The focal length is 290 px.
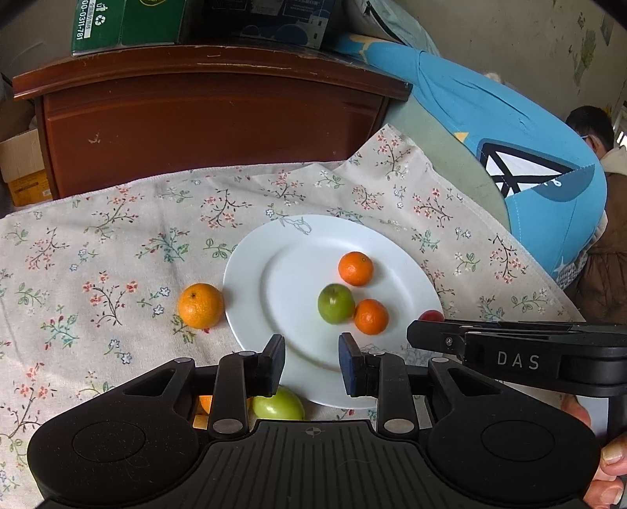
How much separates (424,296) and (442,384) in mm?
212

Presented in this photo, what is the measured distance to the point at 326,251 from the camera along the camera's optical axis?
29.3cm

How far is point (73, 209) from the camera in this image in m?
0.236

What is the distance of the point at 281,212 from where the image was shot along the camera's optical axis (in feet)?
1.026

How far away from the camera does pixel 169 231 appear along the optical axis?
0.260m

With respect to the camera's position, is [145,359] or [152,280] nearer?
[145,359]

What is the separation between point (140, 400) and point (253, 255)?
19.7 cm

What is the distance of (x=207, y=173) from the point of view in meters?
0.322

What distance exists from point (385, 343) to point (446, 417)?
7.10 inches

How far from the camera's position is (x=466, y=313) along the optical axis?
29.0 cm

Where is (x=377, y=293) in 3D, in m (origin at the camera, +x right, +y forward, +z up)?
(0.060, 0.274, -0.022)

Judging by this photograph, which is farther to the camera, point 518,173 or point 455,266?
point 455,266

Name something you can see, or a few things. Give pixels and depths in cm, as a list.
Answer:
- dark green fruit [335,304]: 22.9 cm
- wooden cabinet [196,118]: 27.1 cm
- light green fruit [278,407]: 16.3 cm
- white plate [290,251]: 27.8 cm

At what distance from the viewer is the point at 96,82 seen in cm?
17.9

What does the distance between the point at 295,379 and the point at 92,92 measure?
325 mm

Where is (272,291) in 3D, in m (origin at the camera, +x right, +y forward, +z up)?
(-0.035, 0.242, -0.018)

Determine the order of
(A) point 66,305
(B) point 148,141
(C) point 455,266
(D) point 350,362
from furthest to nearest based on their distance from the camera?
(C) point 455,266 > (B) point 148,141 > (A) point 66,305 > (D) point 350,362

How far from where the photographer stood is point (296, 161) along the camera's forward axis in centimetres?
38.6
